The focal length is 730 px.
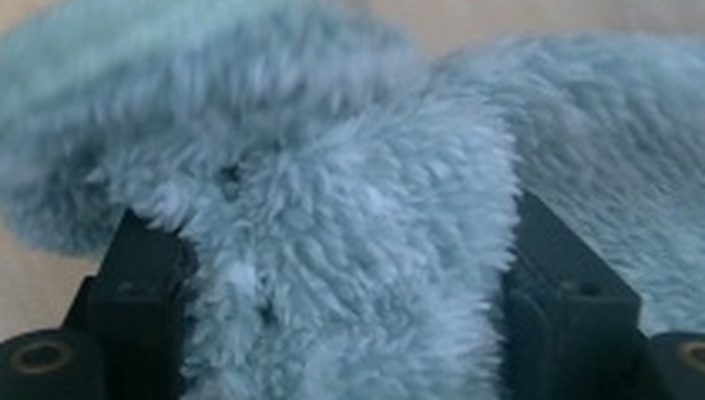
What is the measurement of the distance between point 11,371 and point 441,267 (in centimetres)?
4.5

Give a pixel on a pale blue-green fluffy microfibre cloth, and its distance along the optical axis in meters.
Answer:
(344, 243), 0.081 meters

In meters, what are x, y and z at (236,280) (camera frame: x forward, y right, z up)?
(0.080, -0.013, -0.009)

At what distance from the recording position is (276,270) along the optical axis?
80 millimetres

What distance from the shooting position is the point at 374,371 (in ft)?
0.256

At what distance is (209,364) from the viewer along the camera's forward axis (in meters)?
0.077

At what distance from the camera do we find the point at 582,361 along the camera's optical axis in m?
0.074

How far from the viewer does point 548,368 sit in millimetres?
74

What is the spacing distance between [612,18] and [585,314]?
10.8 cm

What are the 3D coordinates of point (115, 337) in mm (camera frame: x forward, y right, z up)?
(69, -23, -13)

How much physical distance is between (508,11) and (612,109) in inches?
2.50

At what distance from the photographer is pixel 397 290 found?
80 millimetres

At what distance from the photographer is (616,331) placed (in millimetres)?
74

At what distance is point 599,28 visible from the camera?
0.162 metres
